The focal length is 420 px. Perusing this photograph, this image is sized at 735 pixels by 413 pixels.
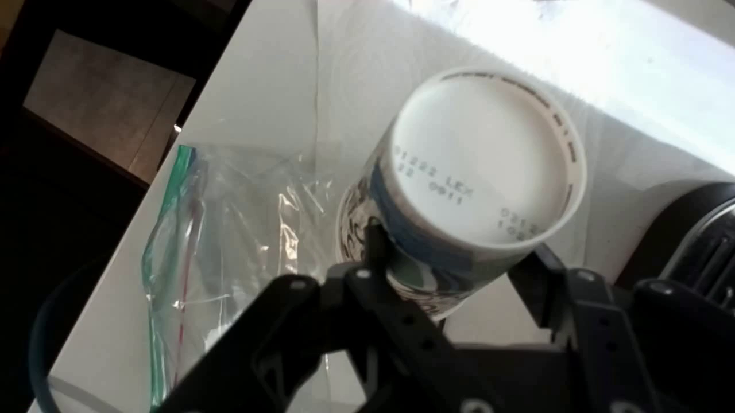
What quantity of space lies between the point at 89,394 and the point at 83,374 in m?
0.017

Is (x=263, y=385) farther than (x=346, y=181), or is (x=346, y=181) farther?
(x=346, y=181)

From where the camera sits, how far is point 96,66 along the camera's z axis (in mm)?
1132

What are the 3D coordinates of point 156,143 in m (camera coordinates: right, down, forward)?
(-0.588, -0.180, 1.157)

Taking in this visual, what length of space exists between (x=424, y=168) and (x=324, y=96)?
0.175 meters

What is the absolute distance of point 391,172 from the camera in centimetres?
12.0

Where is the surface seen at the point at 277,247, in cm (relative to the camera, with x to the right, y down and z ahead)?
(-6.5, 2.7, 29.4)

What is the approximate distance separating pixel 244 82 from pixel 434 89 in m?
0.188

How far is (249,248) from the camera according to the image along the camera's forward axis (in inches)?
11.61

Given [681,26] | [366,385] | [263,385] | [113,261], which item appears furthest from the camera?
[113,261]

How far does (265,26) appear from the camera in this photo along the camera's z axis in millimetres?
271

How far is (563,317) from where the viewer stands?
11.3 centimetres

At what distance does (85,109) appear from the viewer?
1.150 metres

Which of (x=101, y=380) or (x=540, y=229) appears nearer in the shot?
(x=540, y=229)

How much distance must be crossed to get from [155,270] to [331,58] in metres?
0.192

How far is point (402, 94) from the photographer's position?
27.6 cm

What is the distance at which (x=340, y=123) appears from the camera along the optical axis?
0.279 m

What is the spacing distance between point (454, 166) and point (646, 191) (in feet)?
0.751

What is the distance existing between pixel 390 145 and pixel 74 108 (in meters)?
1.337

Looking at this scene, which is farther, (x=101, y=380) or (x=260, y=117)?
(x=101, y=380)

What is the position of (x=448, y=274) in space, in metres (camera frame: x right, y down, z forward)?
(0.024, 0.021, 0.132)

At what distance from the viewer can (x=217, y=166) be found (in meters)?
0.286

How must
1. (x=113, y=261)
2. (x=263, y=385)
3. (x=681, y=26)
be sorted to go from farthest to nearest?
(x=113, y=261), (x=681, y=26), (x=263, y=385)
